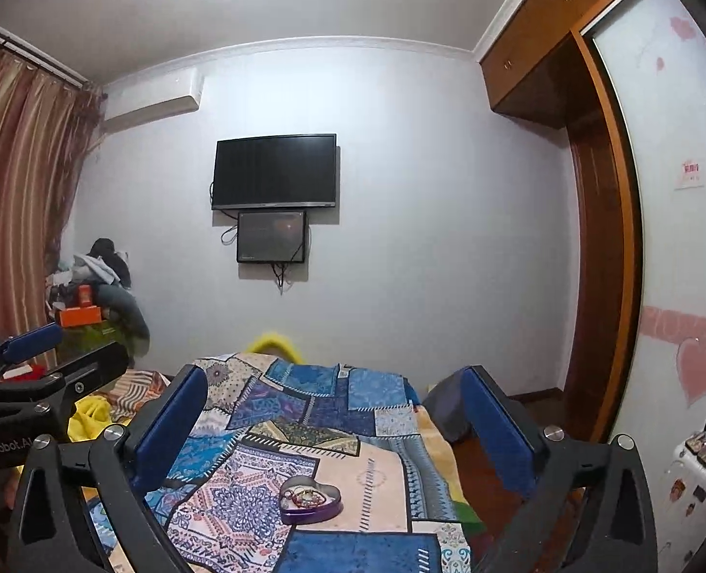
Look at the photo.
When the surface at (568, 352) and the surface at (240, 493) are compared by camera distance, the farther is the surface at (568, 352).
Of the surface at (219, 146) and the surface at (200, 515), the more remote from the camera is the surface at (219, 146).
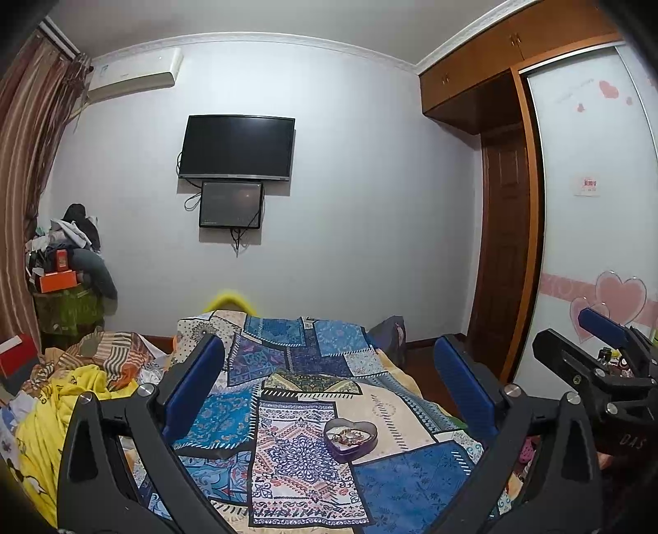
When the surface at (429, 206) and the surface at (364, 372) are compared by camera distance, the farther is the surface at (429, 206).
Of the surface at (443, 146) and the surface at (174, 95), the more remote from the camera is the surface at (443, 146).
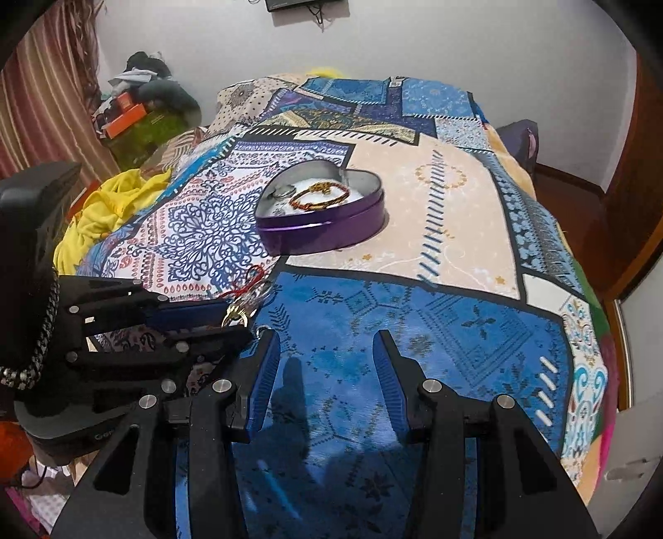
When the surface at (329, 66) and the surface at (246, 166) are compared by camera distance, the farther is the surface at (329, 66).
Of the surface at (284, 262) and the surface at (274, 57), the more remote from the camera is the surface at (274, 57).
